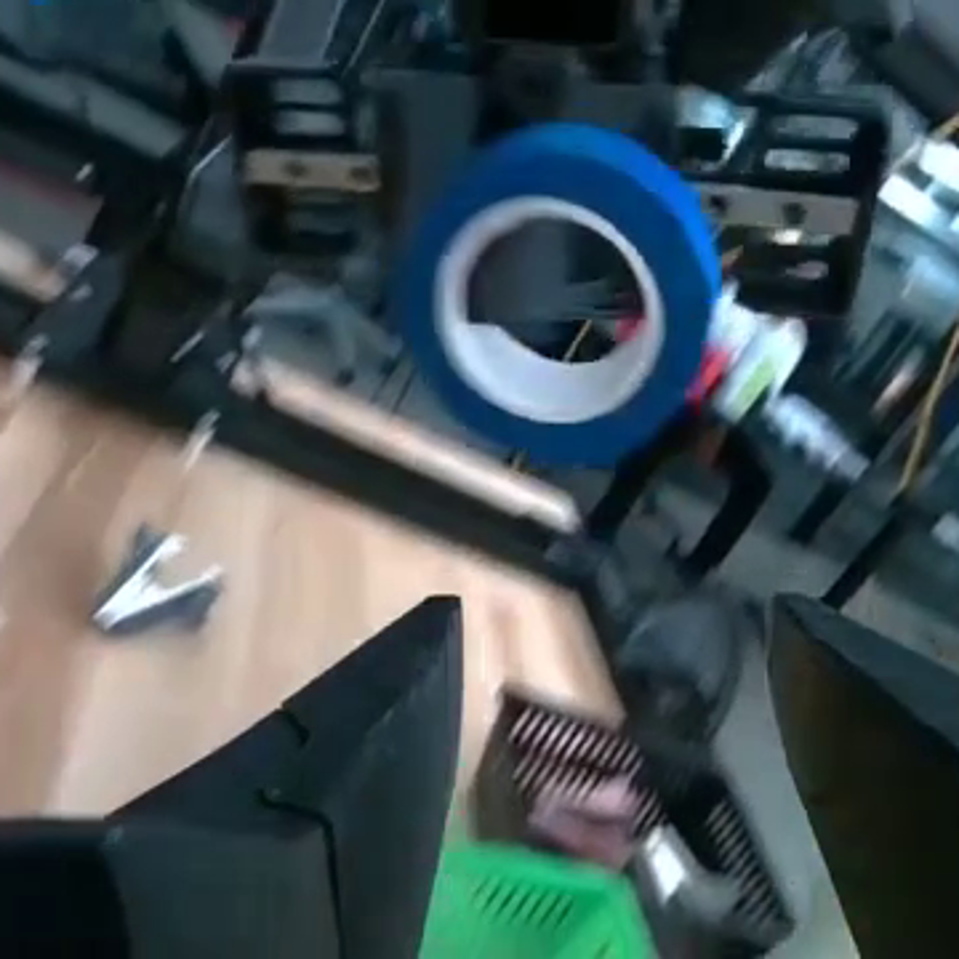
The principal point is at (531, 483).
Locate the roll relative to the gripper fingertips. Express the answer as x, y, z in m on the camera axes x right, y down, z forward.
(-0.006, -0.031, 0.056)
